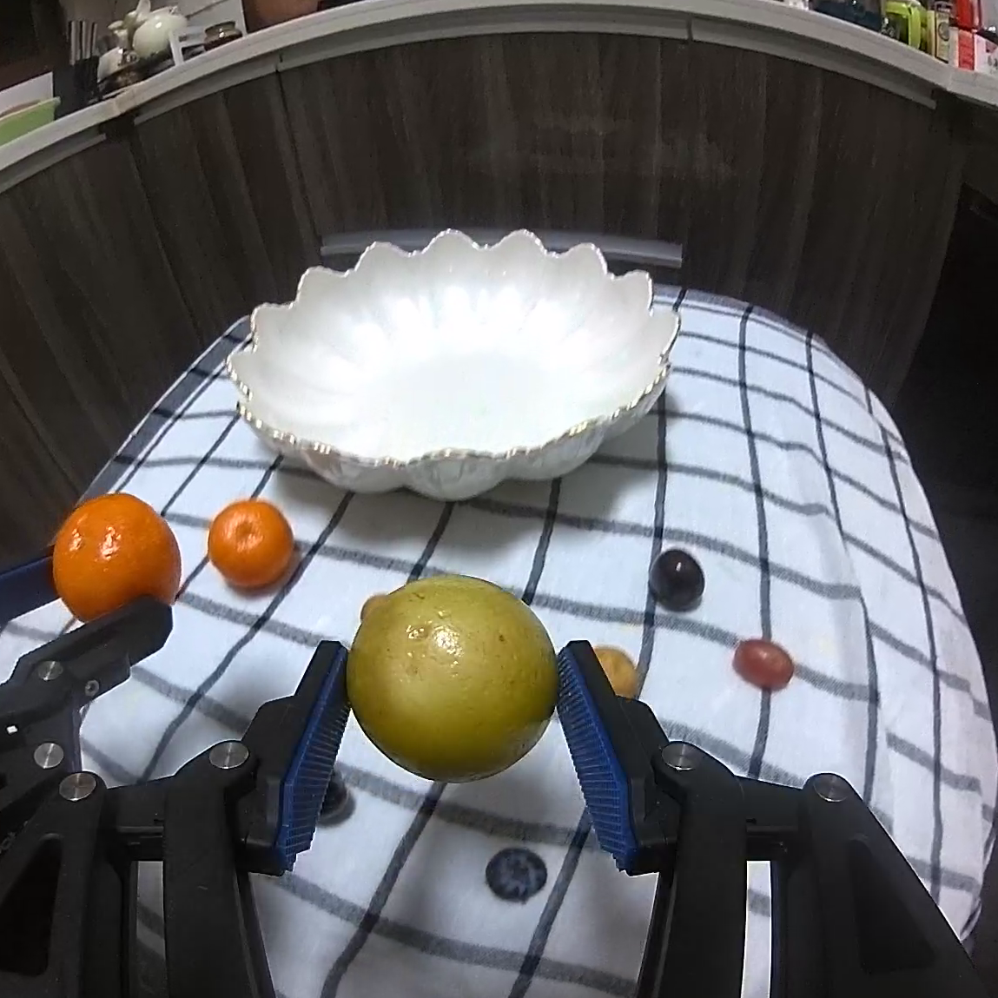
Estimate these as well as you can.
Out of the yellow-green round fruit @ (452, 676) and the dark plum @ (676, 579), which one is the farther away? Probably the dark plum.
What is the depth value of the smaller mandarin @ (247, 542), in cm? It's 25.6 centimeters away.
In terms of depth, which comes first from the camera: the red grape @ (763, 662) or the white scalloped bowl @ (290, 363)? The red grape is in front.
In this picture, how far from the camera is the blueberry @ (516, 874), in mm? It's 155 millimeters away.
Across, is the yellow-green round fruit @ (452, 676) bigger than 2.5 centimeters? Yes.
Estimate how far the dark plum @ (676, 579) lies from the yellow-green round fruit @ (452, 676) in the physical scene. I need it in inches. About 6.6 inches apart.
